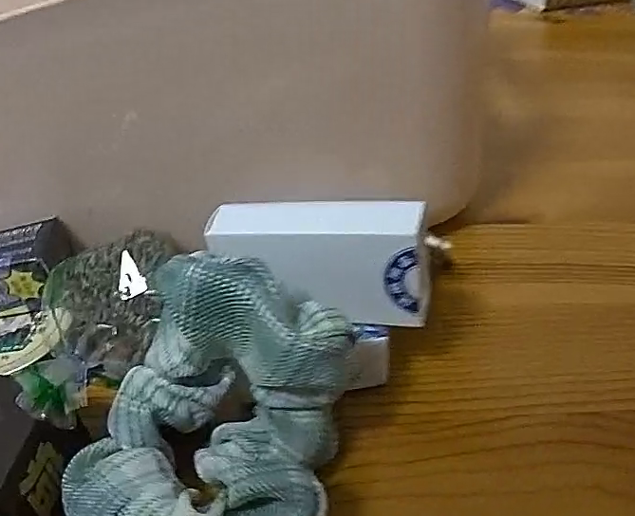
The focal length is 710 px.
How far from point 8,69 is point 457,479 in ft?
0.587

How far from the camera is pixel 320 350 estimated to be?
0.166m

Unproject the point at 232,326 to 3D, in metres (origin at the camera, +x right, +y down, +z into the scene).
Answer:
(-0.022, 0.017, 0.178)

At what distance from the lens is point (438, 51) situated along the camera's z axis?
0.215m

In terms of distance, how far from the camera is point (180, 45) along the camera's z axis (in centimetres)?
20.2

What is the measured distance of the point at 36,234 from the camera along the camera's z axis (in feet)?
0.743

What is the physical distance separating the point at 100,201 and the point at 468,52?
5.15 inches

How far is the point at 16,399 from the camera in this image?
0.596ft

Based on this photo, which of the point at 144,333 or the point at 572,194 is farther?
the point at 572,194

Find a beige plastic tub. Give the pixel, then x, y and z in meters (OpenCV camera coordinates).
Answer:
[175,104], at (-0.044, -0.049, 0.214)

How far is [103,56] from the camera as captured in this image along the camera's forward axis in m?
0.200

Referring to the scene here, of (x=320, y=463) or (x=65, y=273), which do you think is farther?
(x=65, y=273)

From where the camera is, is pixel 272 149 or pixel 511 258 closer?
pixel 272 149

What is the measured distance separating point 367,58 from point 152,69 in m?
0.064

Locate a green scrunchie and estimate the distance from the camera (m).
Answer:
(213,417), 0.196 m

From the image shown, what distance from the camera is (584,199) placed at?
11.08 inches

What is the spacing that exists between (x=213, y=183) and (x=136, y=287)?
44 millimetres

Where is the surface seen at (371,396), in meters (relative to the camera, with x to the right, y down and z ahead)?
(0.016, 0.041, 0.207)

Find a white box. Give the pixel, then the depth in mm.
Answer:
(326, 261), 191 mm

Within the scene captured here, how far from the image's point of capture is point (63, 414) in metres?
0.179
